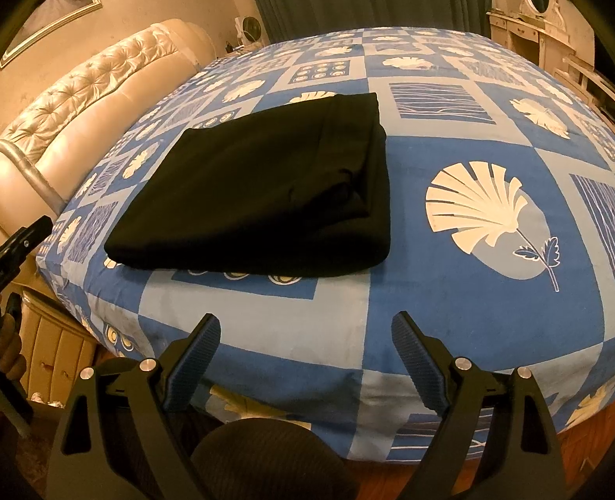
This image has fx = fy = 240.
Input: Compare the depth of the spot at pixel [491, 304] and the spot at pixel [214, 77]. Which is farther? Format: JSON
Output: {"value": "spot at pixel [214, 77]"}
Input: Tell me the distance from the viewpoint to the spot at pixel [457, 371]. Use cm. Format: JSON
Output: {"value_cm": 6.0}
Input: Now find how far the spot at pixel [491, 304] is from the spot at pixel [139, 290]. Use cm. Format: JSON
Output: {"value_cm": 32.2}
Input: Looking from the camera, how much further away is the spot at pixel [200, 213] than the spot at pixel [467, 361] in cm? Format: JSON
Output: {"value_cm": 11.8}
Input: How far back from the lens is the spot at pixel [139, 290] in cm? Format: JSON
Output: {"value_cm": 21.6}
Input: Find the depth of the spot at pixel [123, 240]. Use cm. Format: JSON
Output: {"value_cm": 20.8}
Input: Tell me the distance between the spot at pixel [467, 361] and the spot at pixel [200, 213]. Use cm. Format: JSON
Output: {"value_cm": 19.8}
